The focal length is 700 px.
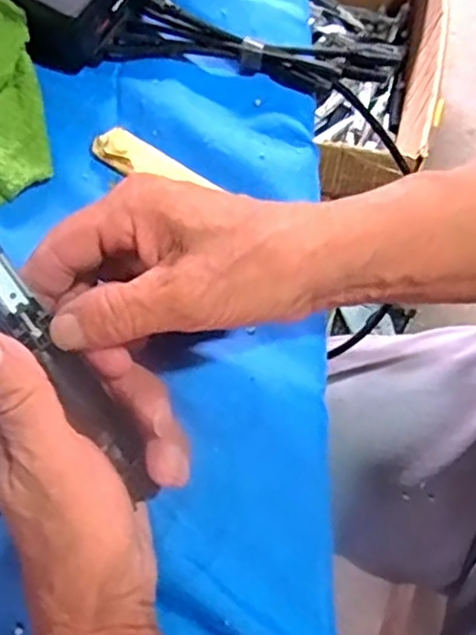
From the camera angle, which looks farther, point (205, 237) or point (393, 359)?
point (393, 359)

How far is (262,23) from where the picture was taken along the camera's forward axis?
411 mm

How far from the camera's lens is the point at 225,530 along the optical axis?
330 millimetres

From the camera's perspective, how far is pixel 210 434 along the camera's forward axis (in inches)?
13.51

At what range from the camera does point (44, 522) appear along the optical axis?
0.846 ft

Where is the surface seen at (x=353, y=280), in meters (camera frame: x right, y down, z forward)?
(0.048, -0.016, 0.292)

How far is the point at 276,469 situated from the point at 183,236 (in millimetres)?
131

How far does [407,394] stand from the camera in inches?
17.84

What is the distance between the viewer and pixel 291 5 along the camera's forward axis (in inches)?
16.67

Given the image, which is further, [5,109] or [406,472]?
[406,472]

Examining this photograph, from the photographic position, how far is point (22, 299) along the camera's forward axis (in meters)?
0.277

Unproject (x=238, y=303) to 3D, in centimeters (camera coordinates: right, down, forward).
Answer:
(0.0, -0.6, 27.2)

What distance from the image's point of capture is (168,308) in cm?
26.4

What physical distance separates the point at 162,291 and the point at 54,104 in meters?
0.190

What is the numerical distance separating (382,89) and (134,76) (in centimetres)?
78.5

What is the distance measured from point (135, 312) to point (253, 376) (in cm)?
9.7

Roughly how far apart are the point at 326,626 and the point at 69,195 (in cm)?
24.7

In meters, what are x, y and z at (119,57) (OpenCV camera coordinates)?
(-0.070, -0.154, 0.404)

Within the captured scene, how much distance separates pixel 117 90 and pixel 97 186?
62 mm

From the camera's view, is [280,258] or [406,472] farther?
[406,472]

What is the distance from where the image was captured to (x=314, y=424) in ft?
1.138

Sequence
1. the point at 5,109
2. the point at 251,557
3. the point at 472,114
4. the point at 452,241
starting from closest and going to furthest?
the point at 452,241
the point at 251,557
the point at 5,109
the point at 472,114

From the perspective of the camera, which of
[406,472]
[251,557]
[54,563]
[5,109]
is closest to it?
[54,563]
